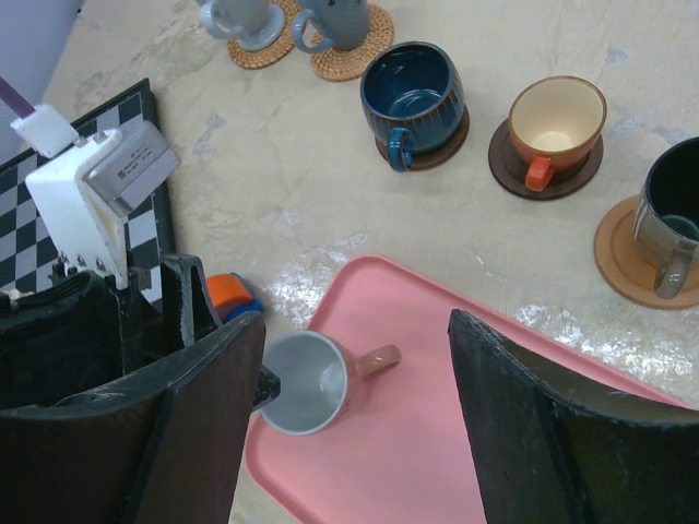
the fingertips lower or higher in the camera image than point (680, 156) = lower
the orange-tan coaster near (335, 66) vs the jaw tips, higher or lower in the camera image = higher
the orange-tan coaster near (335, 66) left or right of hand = left
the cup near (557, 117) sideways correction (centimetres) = right by 14.4
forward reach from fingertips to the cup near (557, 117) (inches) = 7.8
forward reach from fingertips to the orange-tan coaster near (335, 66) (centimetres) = 38.4
